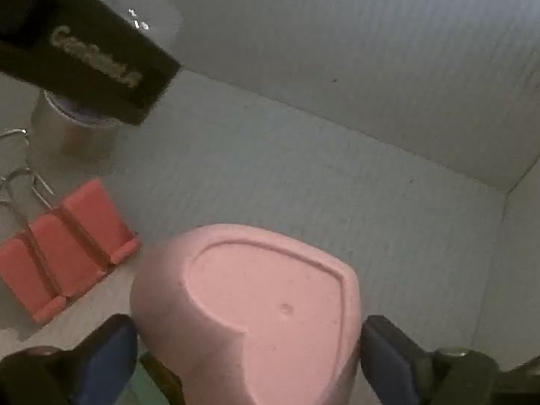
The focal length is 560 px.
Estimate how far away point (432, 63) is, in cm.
20.3
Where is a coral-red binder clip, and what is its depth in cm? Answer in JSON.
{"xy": [66, 248], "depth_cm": 19.6}
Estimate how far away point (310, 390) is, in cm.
12.1
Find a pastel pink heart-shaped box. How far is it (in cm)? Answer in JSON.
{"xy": [264, 345], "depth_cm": 12.4}
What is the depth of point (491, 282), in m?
0.213
